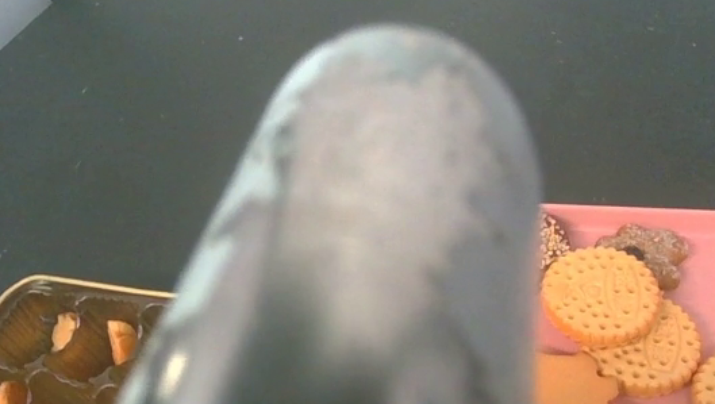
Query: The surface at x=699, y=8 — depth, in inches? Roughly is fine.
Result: 16 in
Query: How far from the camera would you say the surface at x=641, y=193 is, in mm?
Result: 313 mm
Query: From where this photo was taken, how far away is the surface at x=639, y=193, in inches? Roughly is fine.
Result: 12 in
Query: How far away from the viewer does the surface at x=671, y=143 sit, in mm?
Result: 332 mm
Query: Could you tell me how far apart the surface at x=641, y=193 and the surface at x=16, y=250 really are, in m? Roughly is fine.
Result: 0.40 m
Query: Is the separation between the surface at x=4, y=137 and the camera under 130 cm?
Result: Yep
